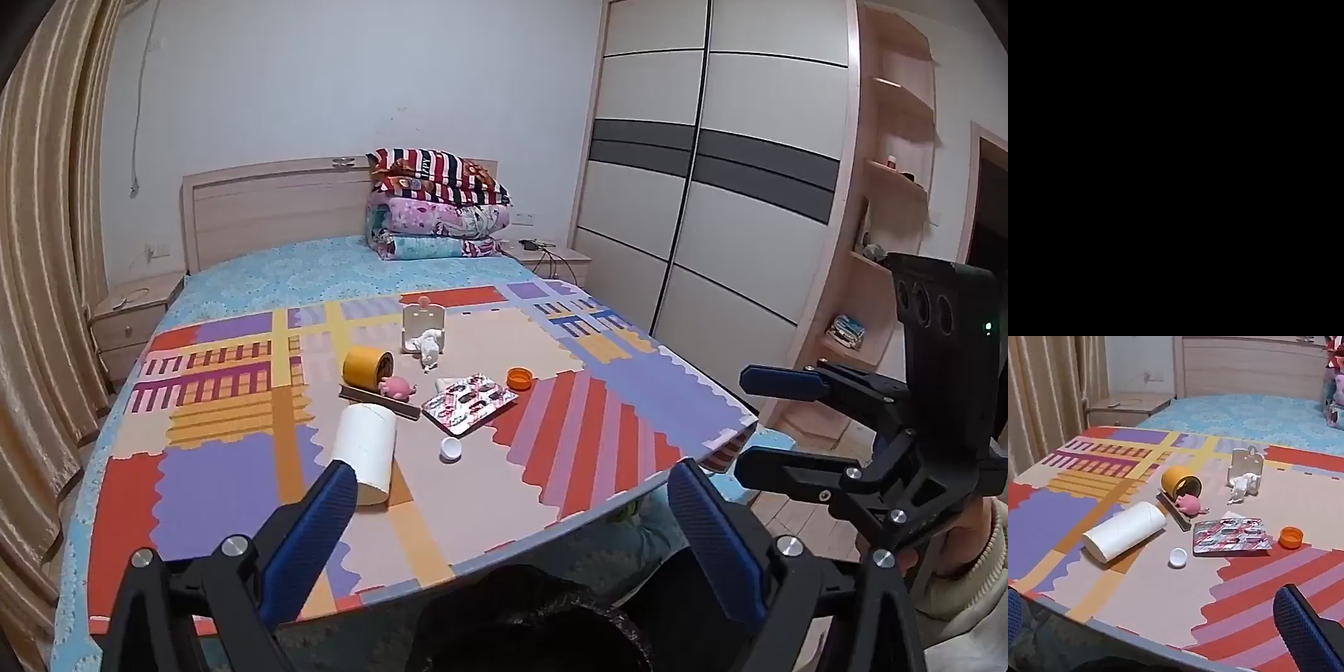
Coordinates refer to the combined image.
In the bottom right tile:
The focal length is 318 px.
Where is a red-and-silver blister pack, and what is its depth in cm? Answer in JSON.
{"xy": [1231, 537], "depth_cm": 38.0}
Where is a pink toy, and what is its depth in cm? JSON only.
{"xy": [1188, 506], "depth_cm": 43.4}
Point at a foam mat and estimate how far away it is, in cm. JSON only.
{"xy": [1257, 581], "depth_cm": 33.0}
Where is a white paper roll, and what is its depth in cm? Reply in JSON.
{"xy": [1125, 536], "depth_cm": 38.1}
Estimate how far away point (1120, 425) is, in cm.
214.2
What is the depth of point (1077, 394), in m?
2.027
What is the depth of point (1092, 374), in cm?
214.0
